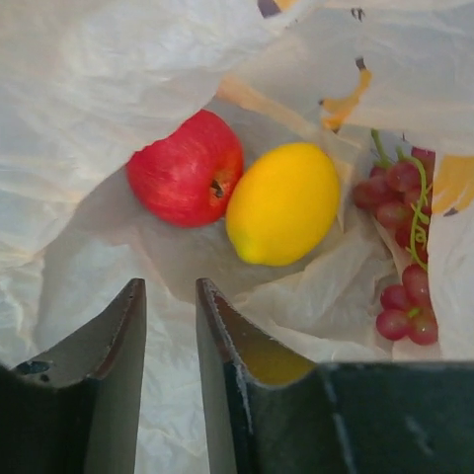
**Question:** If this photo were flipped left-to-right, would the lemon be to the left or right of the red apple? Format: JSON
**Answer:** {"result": "left"}

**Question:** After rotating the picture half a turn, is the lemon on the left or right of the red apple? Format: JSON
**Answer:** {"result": "left"}

